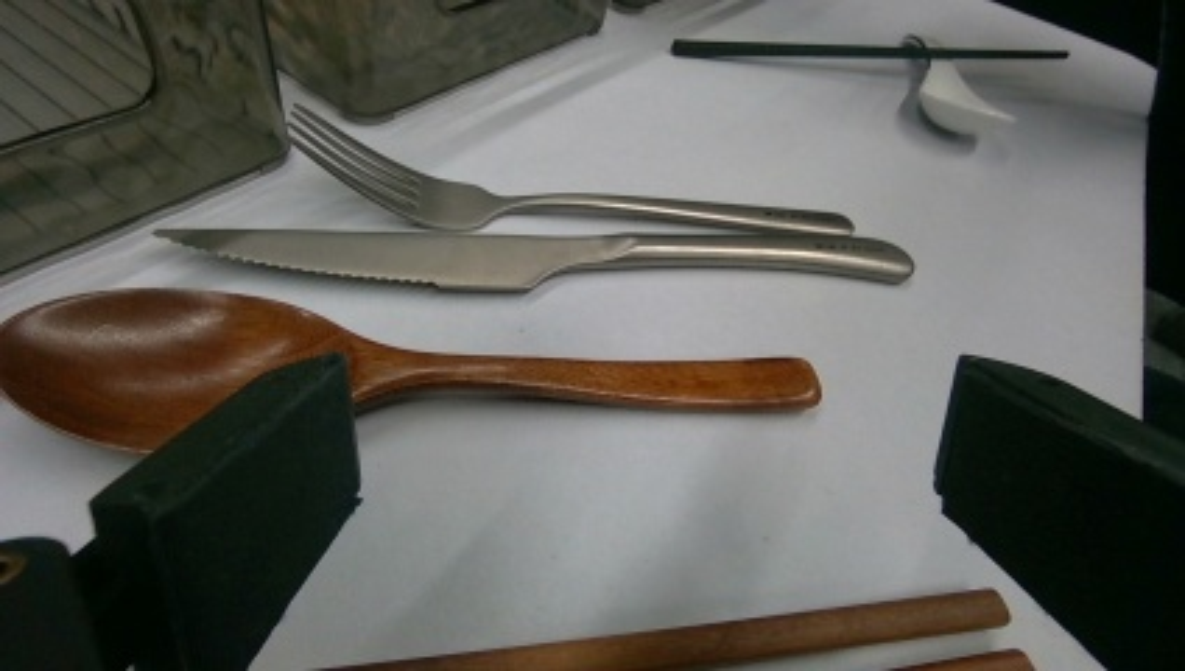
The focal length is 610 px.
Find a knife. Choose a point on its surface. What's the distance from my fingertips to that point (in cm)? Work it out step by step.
Where the fingertips would meet: pixel (647, 369), depth ~ 11.2 cm
Knife: pixel (468, 261), depth ~ 17.2 cm
Forward = object depth - fingertip depth = 17.2 - 11.2 = 6.0 cm
Right of the fingertips ~ -4.5 cm
Down from the fingertips ~ -2.7 cm
Total distance = sqrt(forward**2 + right**2 + down**2) = sqrt(6.0**2 + (-4.5)**2 + (-2.7)**2) = 8.0 cm
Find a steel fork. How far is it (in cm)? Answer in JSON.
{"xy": [451, 205], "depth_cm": 18.9}
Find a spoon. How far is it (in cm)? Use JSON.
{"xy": [124, 359], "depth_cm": 11.9}
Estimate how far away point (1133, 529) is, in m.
0.060
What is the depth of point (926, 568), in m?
0.140
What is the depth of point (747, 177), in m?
0.237
